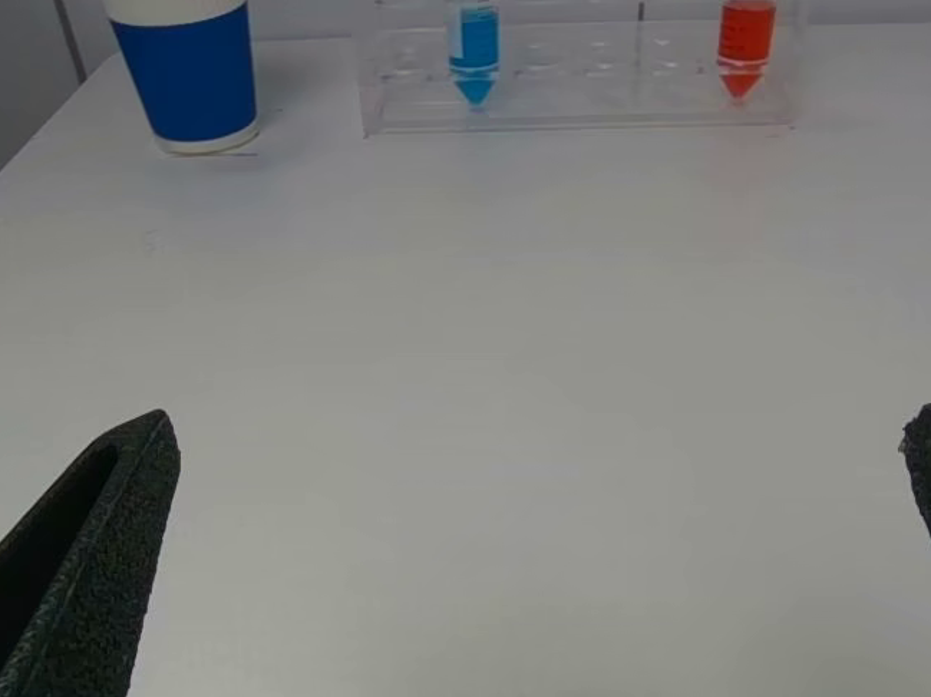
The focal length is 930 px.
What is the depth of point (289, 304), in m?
0.389
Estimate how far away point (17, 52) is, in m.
0.713
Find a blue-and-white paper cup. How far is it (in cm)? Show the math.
Pixel: (198, 88)
Edges: (125, 56), (249, 46)
Size in the image = √((249 - 125)² + (56 - 46)²) = 124 px
Actual size ≈ 6.3 cm
Depth = focal length · actual size / size in the image = 930 · 6.3 / 124 = 47.2 cm
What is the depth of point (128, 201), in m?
0.465
